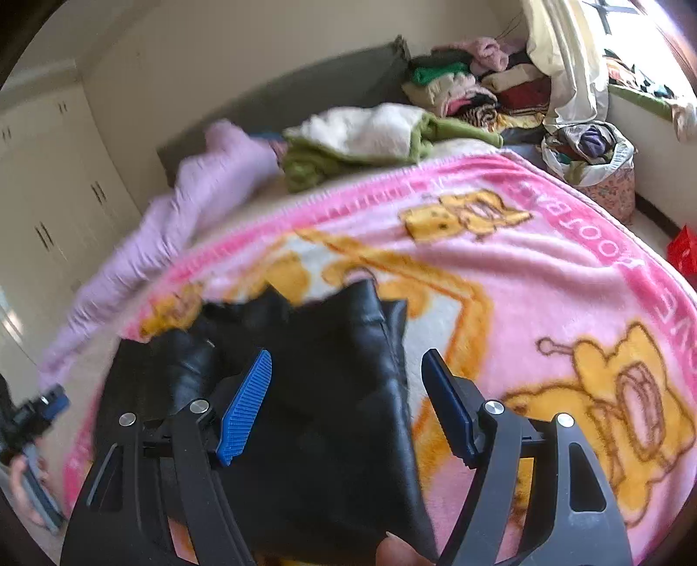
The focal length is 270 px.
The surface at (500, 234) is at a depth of 31.5 centimeters.
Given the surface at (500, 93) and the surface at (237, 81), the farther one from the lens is the surface at (237, 81).
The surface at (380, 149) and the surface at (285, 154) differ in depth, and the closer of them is the surface at (380, 149).
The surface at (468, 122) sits 111.0 centimeters from the camera.
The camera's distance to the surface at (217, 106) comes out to 164.7 centimeters.
